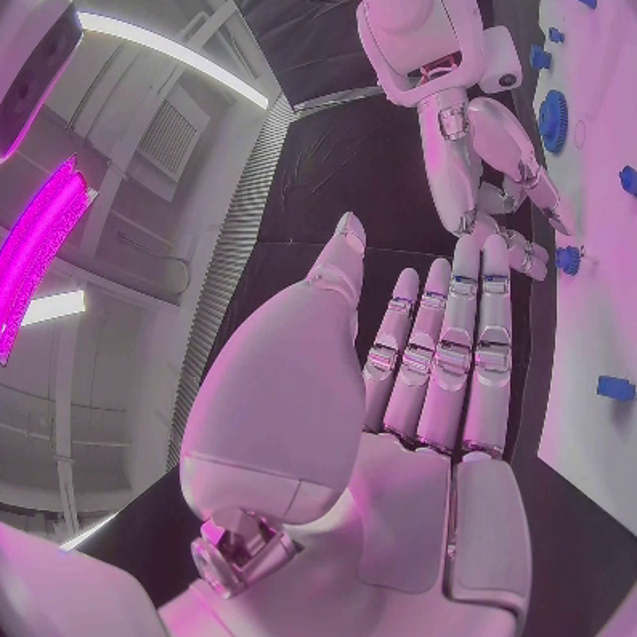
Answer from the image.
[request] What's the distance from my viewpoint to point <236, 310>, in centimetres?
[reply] Roughly 117.8 cm.
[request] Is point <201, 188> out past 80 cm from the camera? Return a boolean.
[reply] True
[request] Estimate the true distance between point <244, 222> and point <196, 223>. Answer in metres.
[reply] Estimated: 0.619 m.
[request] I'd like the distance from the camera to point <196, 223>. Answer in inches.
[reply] It's roughly 63.1 in from the lens.
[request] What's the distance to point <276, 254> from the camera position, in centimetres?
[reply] Approximately 108.7 cm.
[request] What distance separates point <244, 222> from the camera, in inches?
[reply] That's 52.1 in.
